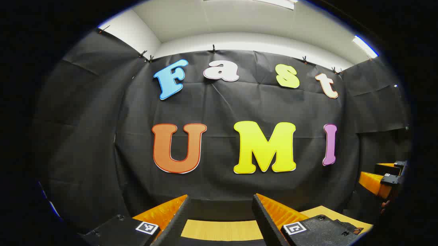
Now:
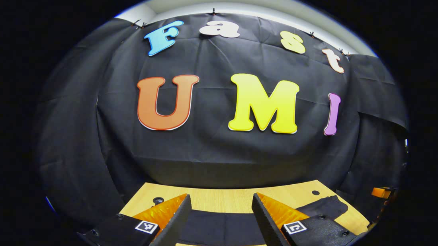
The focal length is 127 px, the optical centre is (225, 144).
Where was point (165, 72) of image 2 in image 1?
[176, 118]
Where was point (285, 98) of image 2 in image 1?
[283, 140]
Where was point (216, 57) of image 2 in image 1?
[220, 105]
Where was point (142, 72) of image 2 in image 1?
[155, 116]
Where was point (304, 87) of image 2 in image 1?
[300, 124]
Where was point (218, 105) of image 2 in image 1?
[224, 151]
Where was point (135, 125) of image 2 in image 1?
[152, 166]
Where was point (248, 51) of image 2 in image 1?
[247, 96]
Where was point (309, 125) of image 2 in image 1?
[307, 160]
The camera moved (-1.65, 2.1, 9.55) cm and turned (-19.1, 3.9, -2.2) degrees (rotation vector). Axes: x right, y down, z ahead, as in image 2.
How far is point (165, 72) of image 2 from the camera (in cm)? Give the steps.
Match in image 1: (176, 118)
Lens distortion: too large to triangulate
Depth ≈ 49.4 cm
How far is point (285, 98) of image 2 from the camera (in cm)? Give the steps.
Match in image 1: (283, 140)
Lens distortion: too large to triangulate
Depth ≈ 55.0 cm
